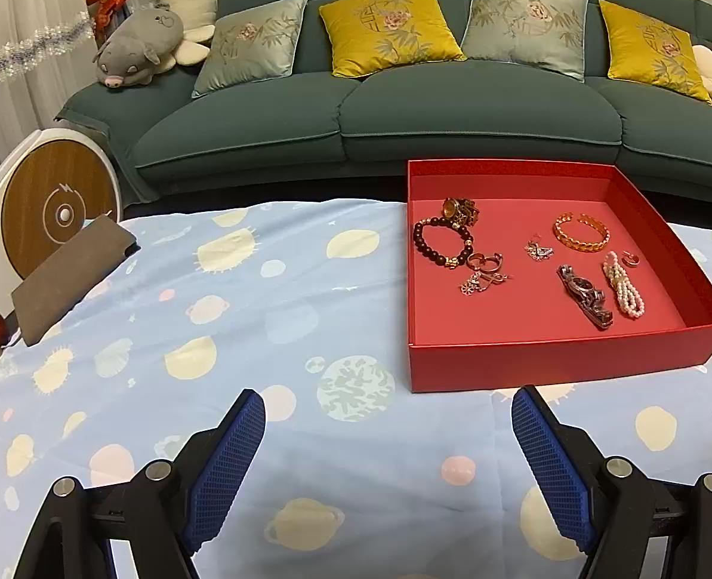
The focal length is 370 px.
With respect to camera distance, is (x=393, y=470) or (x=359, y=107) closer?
(x=393, y=470)

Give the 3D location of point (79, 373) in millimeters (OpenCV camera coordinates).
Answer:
(-270, 78, 277)

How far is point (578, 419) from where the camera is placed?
0.189 meters

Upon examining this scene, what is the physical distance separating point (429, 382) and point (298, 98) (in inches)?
35.36

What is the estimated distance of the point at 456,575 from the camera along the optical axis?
0.465 ft

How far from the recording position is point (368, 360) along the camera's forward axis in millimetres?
253

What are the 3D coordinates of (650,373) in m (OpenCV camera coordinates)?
(0.208, 0.059, 0.197)

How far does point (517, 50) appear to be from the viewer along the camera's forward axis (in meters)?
0.909

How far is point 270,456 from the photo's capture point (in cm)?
21.0

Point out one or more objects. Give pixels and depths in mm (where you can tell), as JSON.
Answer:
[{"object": "grey-brown pouch", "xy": [69, 279]}, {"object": "dark bead bracelet", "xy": [442, 243]}, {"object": "green sofa", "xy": [478, 117], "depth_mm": 746}, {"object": "shallow red tray", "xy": [561, 359], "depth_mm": 190}, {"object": "gold bangle", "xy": [580, 232]}, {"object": "silver watch", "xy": [585, 288], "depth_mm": 257}]

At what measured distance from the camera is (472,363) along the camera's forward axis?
19.8 centimetres

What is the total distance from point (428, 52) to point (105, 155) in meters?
1.072

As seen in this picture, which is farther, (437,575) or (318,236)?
(318,236)

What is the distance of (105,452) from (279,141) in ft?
2.704

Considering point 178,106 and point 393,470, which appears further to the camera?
point 178,106

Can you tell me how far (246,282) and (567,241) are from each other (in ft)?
0.995

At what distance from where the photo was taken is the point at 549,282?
0.279 meters

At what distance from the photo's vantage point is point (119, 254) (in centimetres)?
40.3
